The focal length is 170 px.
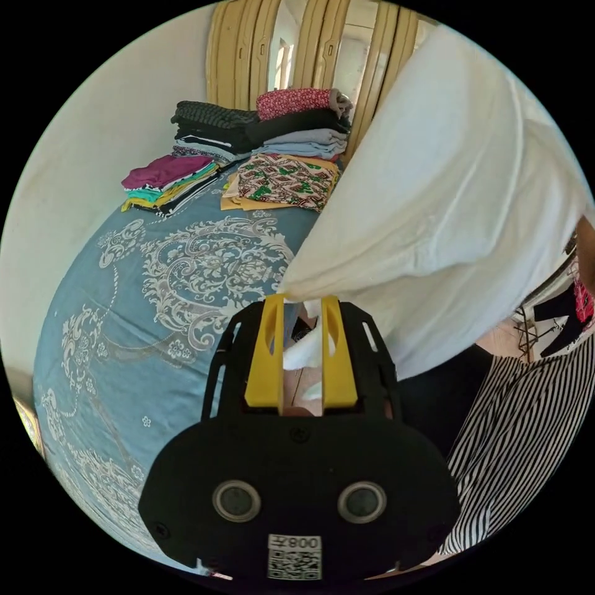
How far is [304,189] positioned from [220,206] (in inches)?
12.43

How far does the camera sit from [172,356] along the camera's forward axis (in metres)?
0.317

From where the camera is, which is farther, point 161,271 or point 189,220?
point 189,220

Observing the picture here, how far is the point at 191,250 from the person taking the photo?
457mm

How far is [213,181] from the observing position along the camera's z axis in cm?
64.4

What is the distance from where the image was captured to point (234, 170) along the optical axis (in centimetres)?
70.4

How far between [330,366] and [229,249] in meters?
0.480

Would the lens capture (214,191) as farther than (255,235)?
Yes

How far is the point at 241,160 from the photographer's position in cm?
73.4

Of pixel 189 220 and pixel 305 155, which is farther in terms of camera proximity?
pixel 305 155

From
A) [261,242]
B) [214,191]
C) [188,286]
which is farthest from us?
[214,191]

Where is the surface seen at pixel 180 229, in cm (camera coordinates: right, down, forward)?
(-42.3, -25.7, 49.4)

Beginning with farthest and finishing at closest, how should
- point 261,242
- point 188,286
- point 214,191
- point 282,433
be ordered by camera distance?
point 214,191
point 261,242
point 188,286
point 282,433

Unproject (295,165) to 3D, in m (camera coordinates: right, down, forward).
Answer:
(-0.020, -0.619, 0.640)

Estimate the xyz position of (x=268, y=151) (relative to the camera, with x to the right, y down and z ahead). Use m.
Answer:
(-0.162, -0.758, 0.669)

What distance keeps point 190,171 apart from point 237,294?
0.619 m

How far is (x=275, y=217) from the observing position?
0.543 metres

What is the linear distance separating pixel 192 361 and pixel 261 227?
0.427 m

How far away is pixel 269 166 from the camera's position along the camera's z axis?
621 millimetres

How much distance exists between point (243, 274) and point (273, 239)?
0.146m

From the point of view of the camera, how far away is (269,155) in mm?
653

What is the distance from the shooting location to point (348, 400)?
0.202ft

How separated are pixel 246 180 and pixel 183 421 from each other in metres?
0.792
